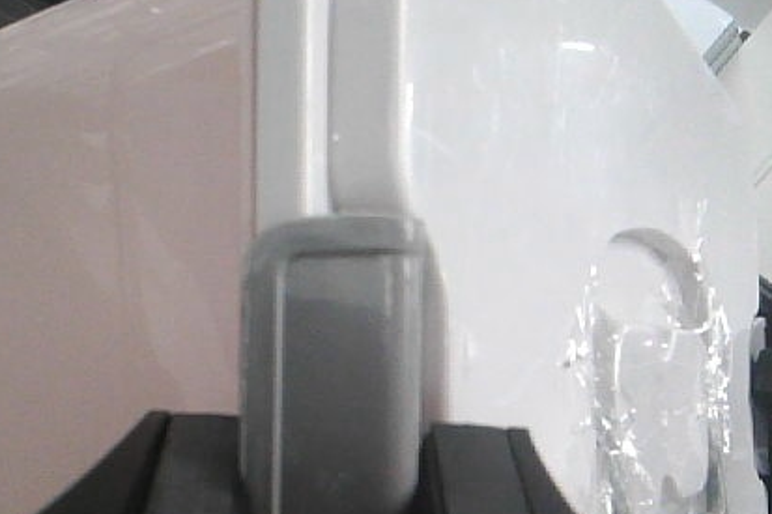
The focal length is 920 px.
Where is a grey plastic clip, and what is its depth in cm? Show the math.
Position in the image: (331, 313)
Opposite edges: (244, 403), (419, 407)
Span in pixels = sqrt((419 - 244)^2 + (407 - 403)^2) = 175 px
Physical span: about 1.9 cm
Depth = focal length * physical span / span in pixels = 920 * 1.9 / 175 = 10.0 cm
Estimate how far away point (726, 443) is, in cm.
26.3
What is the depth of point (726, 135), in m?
0.266
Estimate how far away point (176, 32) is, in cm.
15.3
